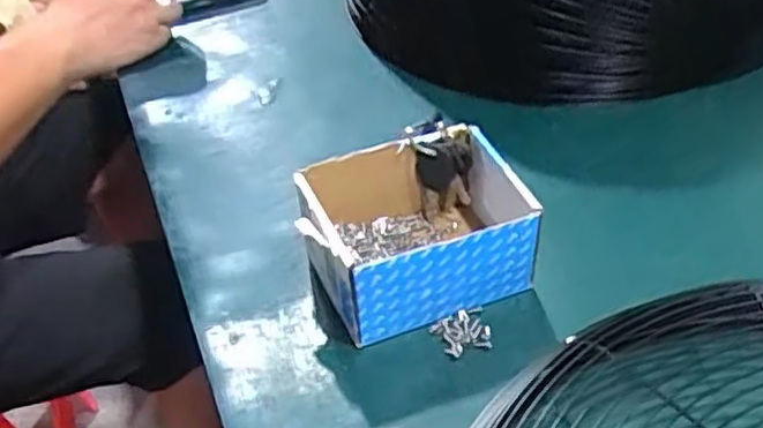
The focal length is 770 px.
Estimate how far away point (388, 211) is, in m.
0.484
